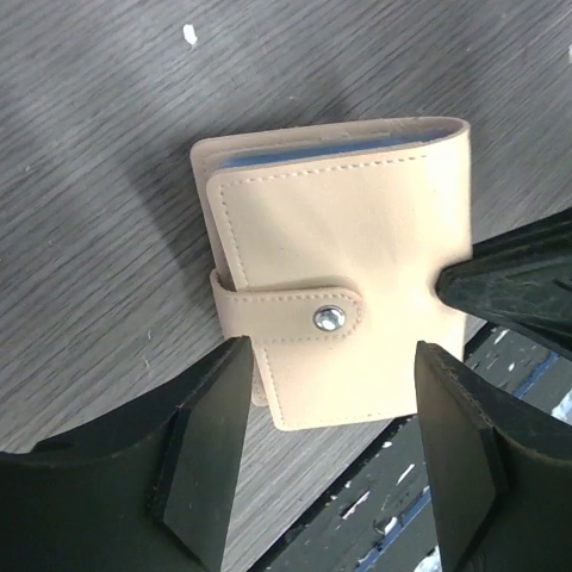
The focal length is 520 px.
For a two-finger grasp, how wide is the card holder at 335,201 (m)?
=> Approximately 0.079 m
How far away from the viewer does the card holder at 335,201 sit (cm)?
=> Approximately 14.3 cm
